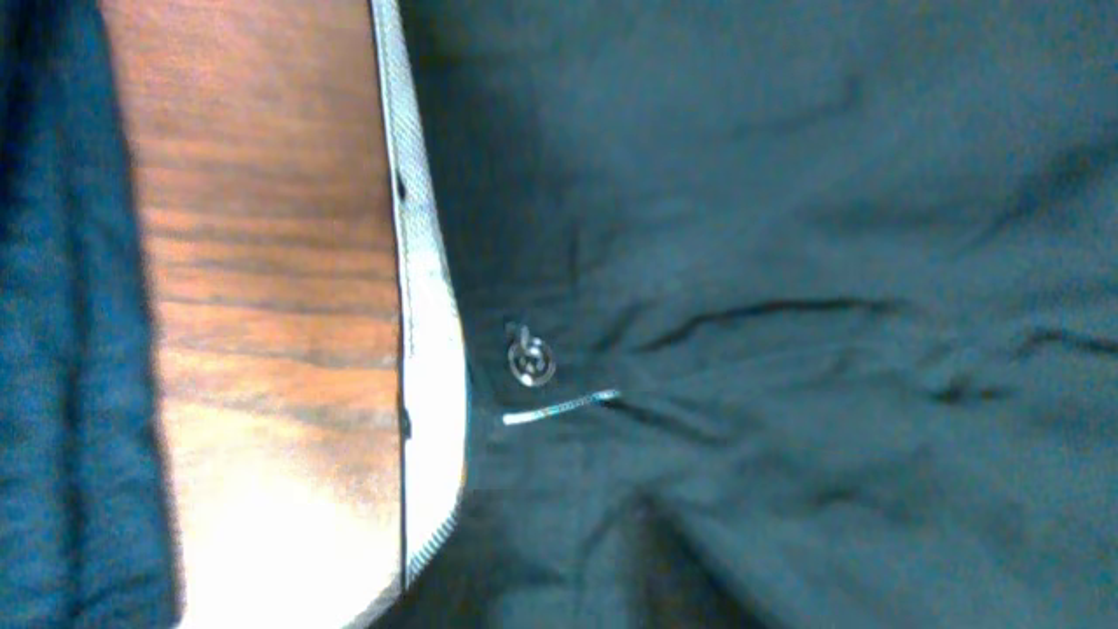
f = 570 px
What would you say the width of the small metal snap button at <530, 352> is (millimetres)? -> 18 millimetres.
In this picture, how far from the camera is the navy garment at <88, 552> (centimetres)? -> 14.3 centimetres.
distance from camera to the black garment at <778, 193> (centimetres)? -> 23.3 centimetres.
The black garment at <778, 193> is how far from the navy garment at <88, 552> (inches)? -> 10.0 inches.
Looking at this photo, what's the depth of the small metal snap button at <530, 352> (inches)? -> 7.6 inches.
